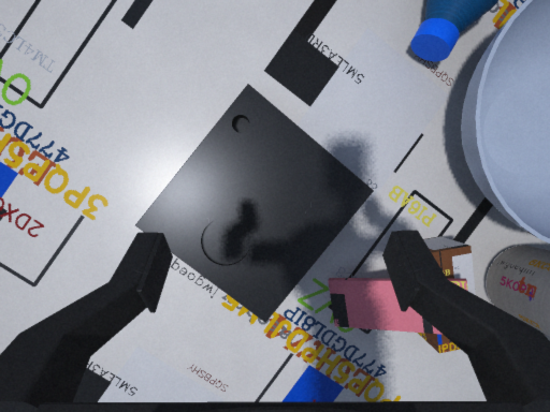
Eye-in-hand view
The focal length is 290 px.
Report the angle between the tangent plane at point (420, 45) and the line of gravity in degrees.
0°
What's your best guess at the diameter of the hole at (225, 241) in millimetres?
39 millimetres
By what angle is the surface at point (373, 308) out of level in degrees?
28°
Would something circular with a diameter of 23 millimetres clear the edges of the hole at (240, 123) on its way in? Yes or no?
no
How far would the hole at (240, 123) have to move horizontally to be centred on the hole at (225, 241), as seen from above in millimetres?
94 millimetres
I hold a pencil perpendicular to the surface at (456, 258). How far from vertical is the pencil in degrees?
0°
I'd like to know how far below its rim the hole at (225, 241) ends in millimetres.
3 millimetres
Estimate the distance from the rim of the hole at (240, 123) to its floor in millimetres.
12 millimetres
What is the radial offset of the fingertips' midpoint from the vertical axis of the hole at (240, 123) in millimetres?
71 millimetres
